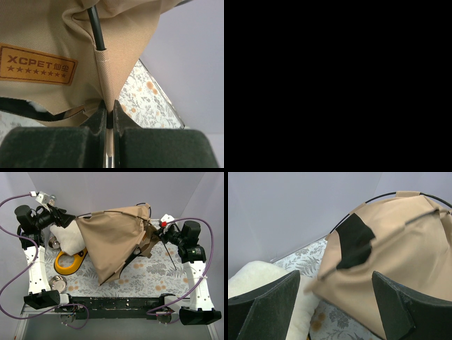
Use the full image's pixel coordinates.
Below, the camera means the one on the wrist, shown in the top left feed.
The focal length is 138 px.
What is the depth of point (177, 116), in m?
0.687
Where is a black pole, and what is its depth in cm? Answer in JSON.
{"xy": [97, 31], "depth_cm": 9.4}
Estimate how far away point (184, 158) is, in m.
0.030
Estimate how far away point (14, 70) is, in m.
0.112
